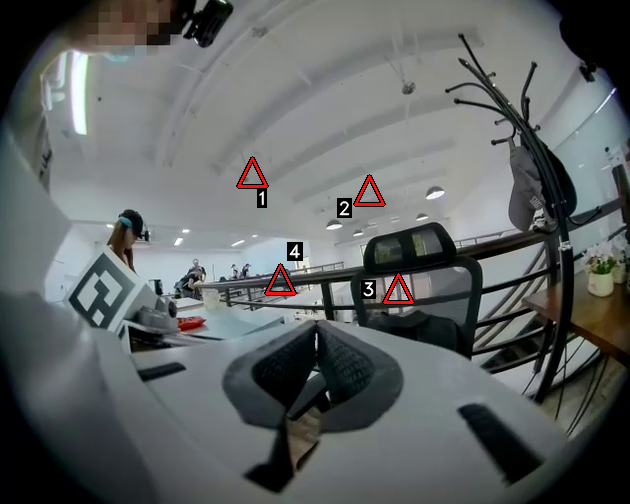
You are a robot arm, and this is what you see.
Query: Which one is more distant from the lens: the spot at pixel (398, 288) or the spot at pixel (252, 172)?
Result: The spot at pixel (252, 172).
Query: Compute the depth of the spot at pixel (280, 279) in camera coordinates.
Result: 110 centimeters.
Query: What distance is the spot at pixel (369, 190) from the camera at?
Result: 445 centimeters.
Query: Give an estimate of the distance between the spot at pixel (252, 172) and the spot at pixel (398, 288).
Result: 404 centimeters.
